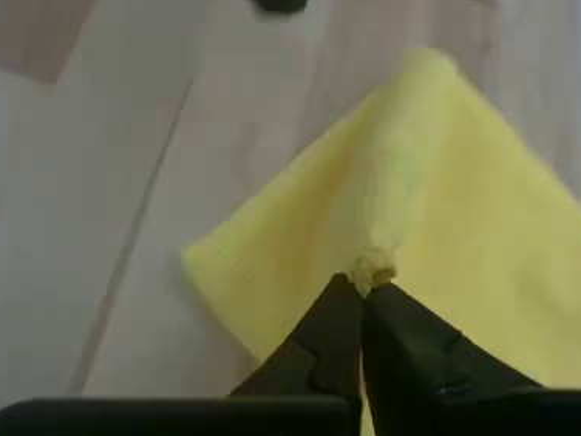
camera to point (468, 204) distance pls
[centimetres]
About 18.9 centimetres
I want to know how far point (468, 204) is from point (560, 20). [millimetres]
About 138 millimetres
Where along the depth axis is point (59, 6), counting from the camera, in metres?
About 0.189 metres
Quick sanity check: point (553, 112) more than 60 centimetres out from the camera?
No
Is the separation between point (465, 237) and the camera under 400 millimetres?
Yes
